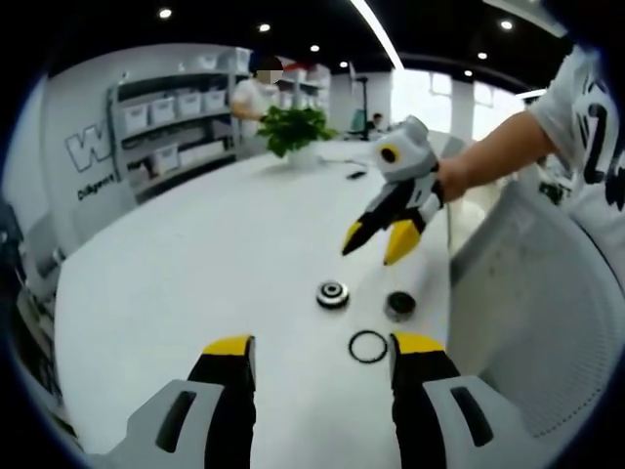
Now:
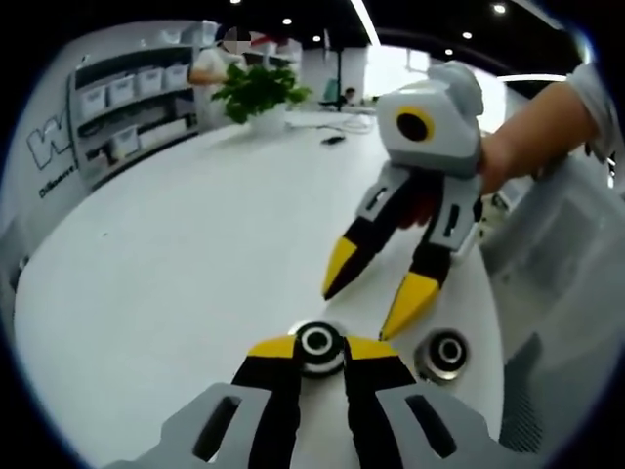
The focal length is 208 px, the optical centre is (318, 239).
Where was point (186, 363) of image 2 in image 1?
[260, 304]
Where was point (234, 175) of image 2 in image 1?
[281, 202]
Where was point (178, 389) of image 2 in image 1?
[253, 317]
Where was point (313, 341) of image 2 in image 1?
[331, 288]
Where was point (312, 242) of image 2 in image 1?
[335, 248]
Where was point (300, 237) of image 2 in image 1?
[328, 245]
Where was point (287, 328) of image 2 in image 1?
[318, 288]
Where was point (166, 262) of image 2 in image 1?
[242, 256]
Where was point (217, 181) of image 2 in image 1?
[268, 206]
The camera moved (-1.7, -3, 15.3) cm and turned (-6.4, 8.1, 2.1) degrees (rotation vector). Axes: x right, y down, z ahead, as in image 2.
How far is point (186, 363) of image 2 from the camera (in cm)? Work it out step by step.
Match in image 1: (260, 304)
Lens distortion: too large to triangulate
Estimated depth ≈ 11.1 cm
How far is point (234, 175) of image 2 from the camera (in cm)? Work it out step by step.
Match in image 1: (281, 202)
Lens distortion: too large to triangulate
Estimated depth ≈ 38.4 cm
